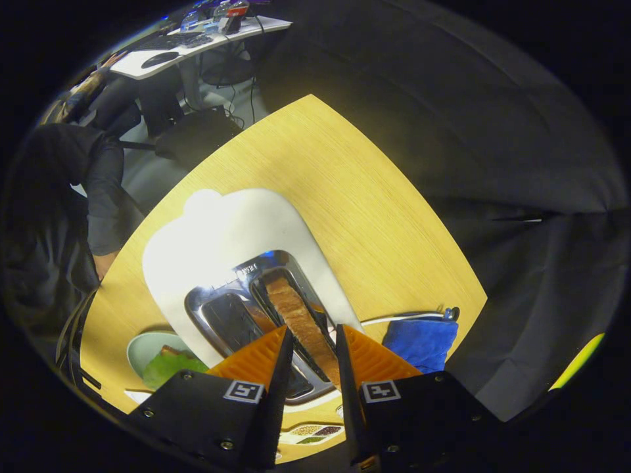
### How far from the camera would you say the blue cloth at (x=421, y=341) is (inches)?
~13.0 inches

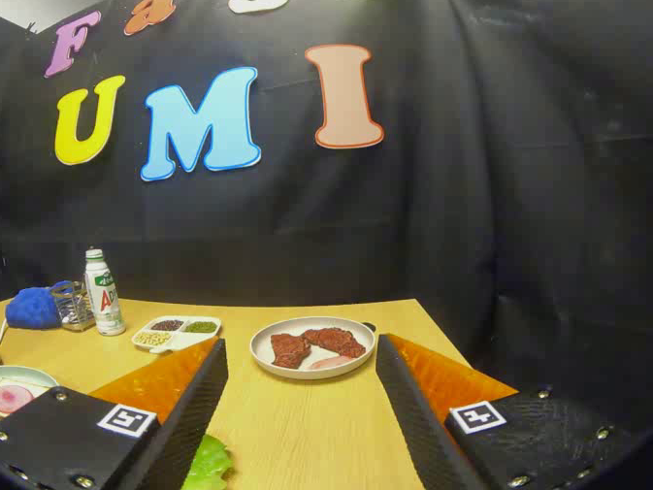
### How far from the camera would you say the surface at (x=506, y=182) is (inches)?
~25.8 inches

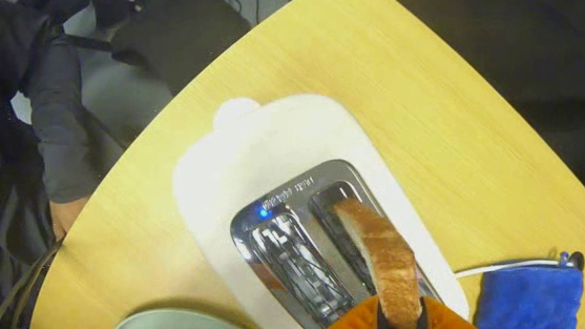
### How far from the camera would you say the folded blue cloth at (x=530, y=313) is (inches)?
~12.8 inches

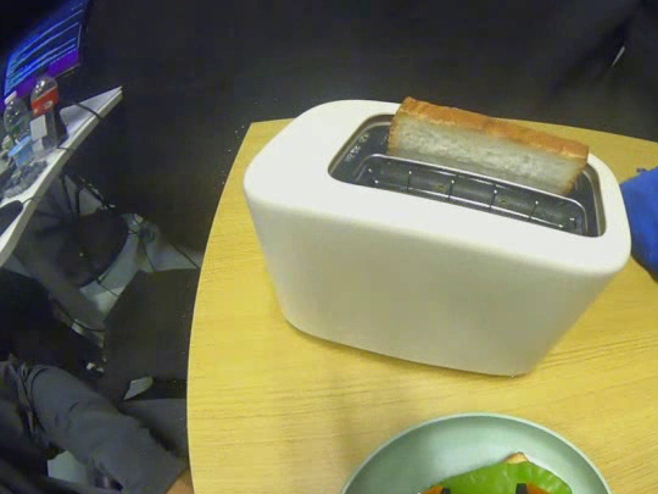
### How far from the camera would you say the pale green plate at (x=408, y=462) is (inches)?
~9.2 inches

